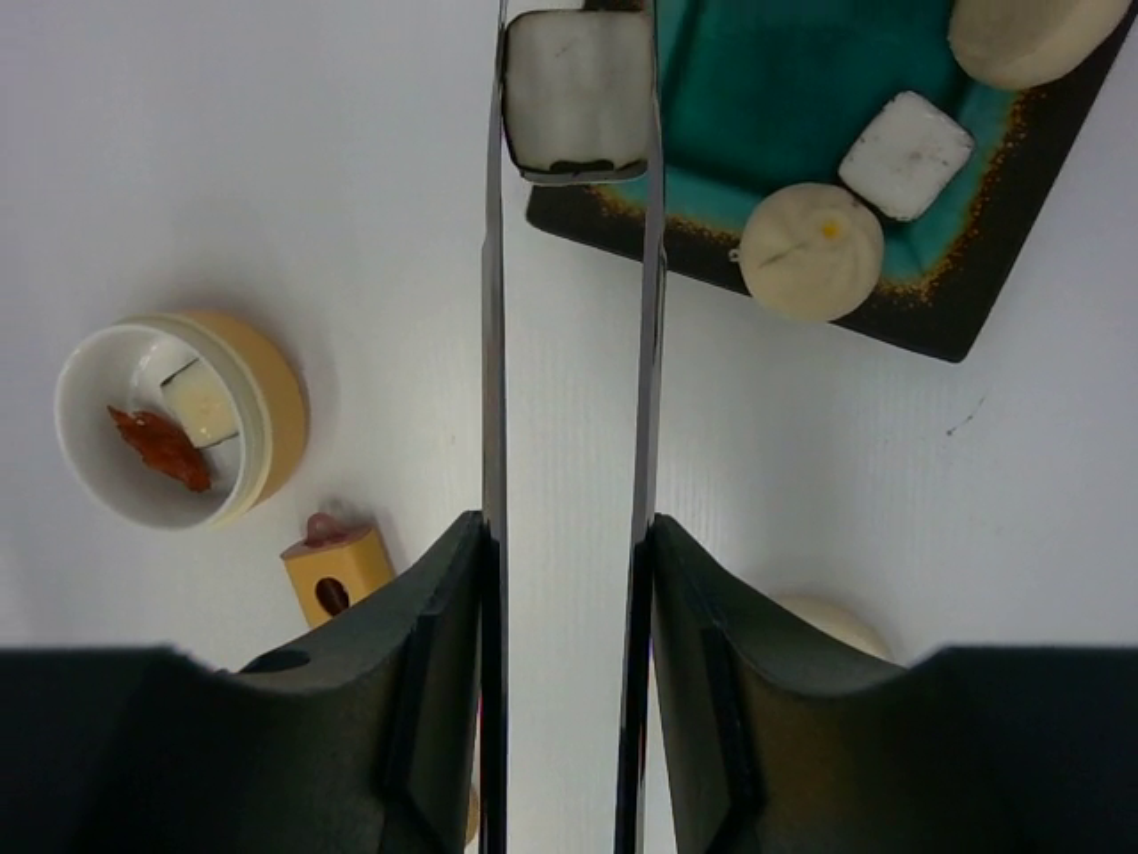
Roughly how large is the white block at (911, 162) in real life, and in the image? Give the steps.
Actual size ≈ 3.8 cm
Opposite edges: (869, 127), (943, 189)
Size in the image = √((943 − 869)² + (189 − 127)²) = 97 px
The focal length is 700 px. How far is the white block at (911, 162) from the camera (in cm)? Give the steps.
Depth = focal length × actual size ÷ size in the image = 700 × 3.8 ÷ 97 = 27.4 cm
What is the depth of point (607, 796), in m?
0.415
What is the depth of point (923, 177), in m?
0.277
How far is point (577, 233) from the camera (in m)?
0.317
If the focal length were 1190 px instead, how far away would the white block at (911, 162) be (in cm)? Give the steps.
Depth = focal length × actual size ÷ size in the image = 1190 × 3.8 ÷ 97 = 46.6 cm
